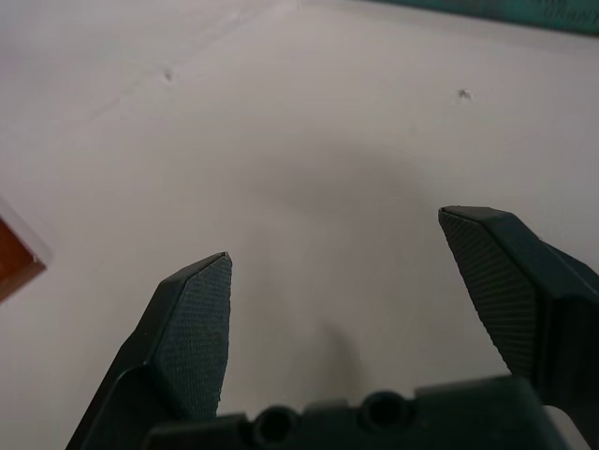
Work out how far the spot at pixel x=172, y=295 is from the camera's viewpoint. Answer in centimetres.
I'd say 7.3 centimetres.
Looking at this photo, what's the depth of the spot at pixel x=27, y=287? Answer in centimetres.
Estimated at 15.5 centimetres.
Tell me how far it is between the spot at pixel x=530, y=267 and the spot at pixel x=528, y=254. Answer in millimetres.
That's roughly 4 millimetres.
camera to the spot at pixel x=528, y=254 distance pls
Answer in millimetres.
I'd estimate 66 millimetres.
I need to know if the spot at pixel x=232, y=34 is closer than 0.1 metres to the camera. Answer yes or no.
no
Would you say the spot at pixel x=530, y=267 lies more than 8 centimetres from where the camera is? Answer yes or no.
no
